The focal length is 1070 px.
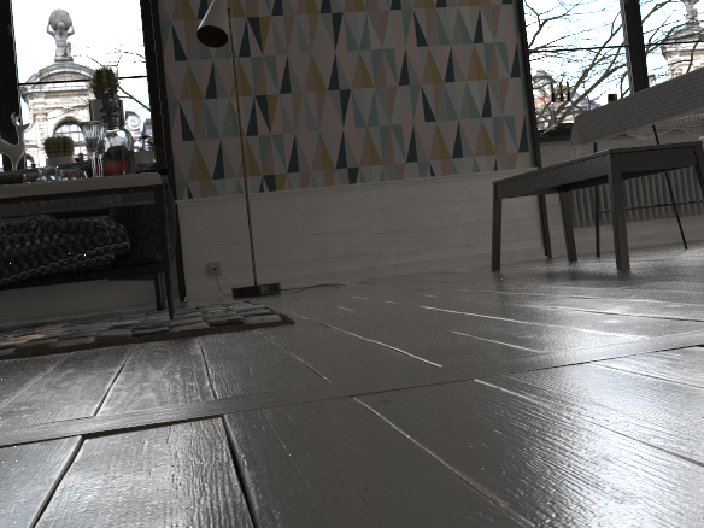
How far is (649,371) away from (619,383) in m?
0.07

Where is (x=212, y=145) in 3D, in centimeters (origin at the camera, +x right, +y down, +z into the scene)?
(-84, -72, 653)

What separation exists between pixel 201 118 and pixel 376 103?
108cm

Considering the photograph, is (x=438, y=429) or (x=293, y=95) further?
(x=293, y=95)

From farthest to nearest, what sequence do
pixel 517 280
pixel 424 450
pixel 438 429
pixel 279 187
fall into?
pixel 279 187 > pixel 517 280 > pixel 438 429 > pixel 424 450

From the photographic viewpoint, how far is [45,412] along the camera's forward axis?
1551 mm

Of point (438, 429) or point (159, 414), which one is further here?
point (159, 414)

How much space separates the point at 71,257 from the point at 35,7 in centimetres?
3411

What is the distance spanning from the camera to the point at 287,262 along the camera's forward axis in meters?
6.59

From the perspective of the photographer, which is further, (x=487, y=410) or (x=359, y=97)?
(x=359, y=97)

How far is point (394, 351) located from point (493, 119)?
5155 mm

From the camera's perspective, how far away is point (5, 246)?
15.4 feet

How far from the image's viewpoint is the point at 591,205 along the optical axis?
718 cm

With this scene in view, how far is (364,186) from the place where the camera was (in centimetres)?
665

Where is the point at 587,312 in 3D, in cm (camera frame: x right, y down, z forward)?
(49, 10, 221)

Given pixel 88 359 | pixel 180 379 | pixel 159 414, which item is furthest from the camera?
pixel 88 359

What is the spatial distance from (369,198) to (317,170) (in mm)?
366

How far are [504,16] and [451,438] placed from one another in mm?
6173

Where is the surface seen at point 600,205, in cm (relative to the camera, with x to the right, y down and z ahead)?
(169, -39, 712)

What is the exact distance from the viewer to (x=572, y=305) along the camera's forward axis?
7.94 ft

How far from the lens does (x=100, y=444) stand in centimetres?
123

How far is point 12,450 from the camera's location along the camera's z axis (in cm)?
124

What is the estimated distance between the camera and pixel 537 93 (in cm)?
3914
